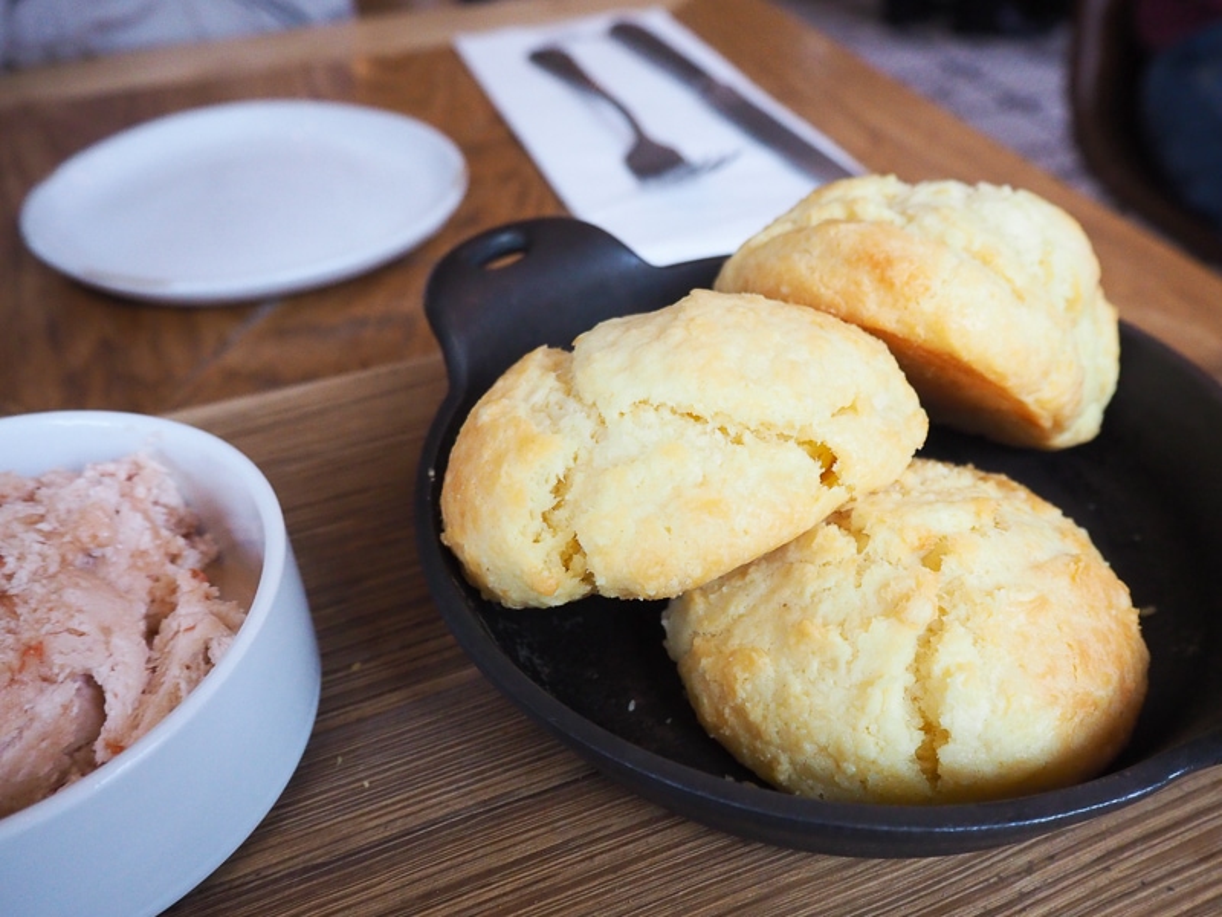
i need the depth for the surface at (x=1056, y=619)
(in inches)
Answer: It's 11.4 inches away.
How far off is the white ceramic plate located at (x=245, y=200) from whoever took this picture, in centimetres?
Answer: Approximately 48.4 centimetres.
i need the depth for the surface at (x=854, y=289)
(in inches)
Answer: Estimated at 12.2 inches.
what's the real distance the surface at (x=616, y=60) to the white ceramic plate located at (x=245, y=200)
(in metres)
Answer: Around 0.172 metres, point to point.
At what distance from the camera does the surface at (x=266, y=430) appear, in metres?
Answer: About 0.379 metres from the camera.
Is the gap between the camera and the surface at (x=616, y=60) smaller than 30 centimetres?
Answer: No
